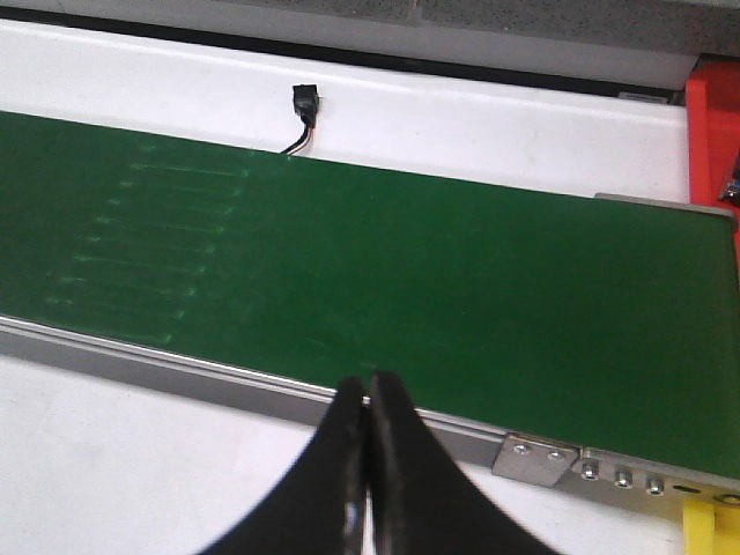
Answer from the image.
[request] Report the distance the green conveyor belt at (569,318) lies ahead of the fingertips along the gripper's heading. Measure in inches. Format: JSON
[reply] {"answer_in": 6.7}
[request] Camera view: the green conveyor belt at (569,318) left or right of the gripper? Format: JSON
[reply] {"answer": "right"}
